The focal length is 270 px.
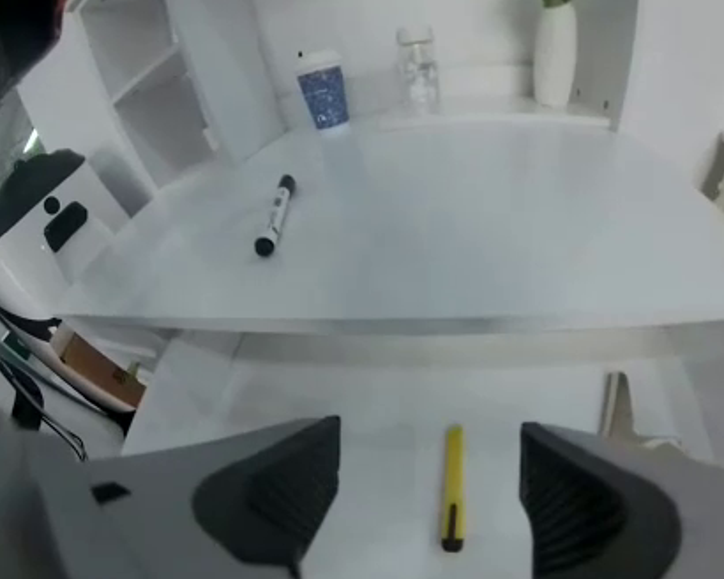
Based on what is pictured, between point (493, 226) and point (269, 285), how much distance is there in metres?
0.17

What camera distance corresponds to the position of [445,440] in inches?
7.92

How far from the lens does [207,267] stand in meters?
0.24

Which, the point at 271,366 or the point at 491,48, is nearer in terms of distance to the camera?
the point at 271,366

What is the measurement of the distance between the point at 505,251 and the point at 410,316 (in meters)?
0.08

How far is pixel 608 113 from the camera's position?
27.0 centimetres

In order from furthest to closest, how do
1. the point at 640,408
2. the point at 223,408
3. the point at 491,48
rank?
the point at 491,48
the point at 223,408
the point at 640,408

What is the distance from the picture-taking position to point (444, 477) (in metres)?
0.18

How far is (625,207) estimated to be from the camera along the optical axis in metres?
0.15

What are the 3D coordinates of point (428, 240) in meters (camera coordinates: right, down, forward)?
(0.045, -0.034, 0.179)

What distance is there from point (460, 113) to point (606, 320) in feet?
1.33

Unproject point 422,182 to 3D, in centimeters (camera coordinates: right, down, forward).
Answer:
(5.6, -10.5, 24.3)

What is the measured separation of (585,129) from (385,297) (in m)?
0.42

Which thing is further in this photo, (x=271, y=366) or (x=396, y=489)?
(x=271, y=366)

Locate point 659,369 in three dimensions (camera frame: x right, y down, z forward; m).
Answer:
(0.292, 0.085, 0.155)

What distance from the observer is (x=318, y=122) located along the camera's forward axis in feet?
1.52

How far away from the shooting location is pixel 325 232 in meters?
0.22

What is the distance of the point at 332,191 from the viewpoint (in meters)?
0.28

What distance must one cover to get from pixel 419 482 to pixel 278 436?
17.1 cm

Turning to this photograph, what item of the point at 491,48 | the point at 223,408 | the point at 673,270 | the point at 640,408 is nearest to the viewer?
the point at 673,270

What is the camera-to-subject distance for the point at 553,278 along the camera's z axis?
0.416ft

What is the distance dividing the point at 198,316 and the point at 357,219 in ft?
0.48
